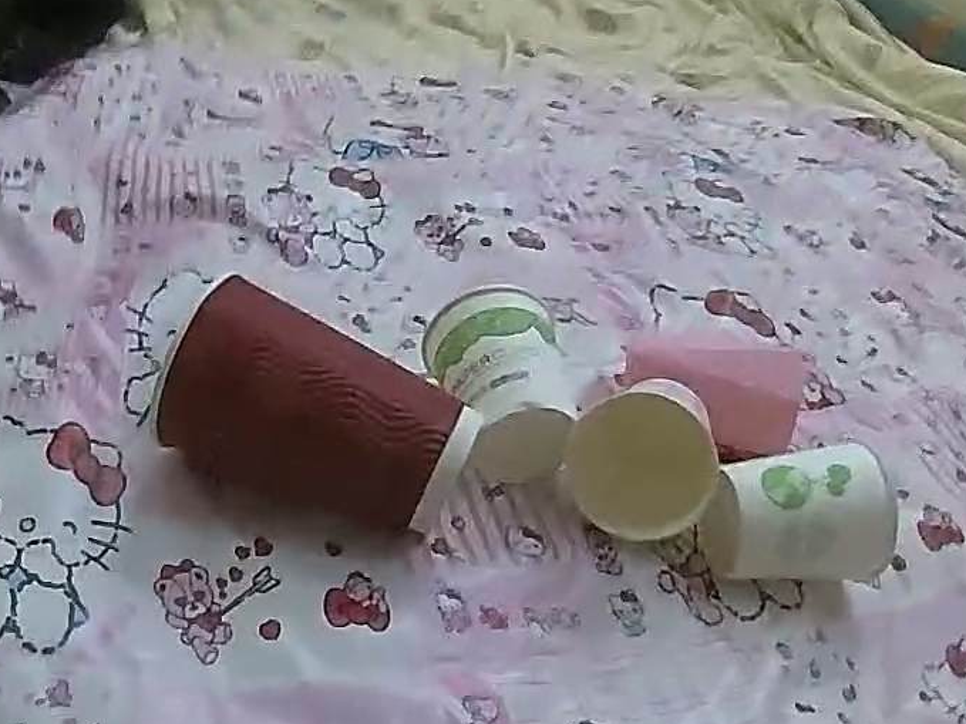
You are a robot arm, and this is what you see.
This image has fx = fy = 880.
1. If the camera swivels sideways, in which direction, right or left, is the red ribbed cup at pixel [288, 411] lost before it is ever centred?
right
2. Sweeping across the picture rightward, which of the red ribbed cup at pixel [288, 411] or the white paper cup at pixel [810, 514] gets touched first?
the red ribbed cup
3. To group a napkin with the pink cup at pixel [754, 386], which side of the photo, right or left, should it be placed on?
right
